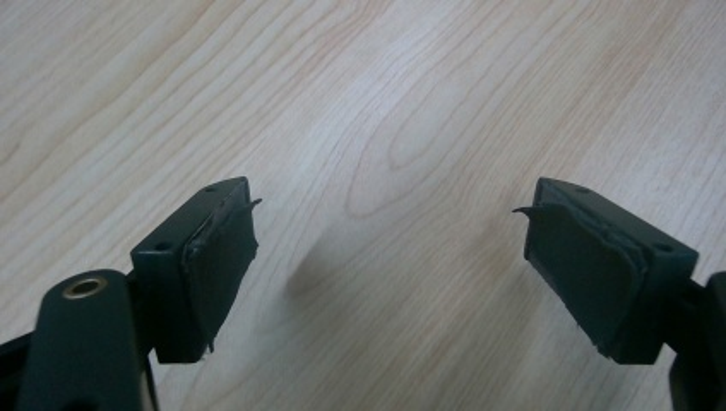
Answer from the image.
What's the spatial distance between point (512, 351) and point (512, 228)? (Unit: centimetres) approx 4.1 cm
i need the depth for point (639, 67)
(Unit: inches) It's roughly 5.7 in from the lens.
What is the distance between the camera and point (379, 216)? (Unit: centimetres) About 13.6 cm.
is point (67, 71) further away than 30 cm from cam No
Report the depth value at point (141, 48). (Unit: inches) It's roughly 6.8 in from the lens.
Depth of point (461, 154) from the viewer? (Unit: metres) 0.141 m, roughly.
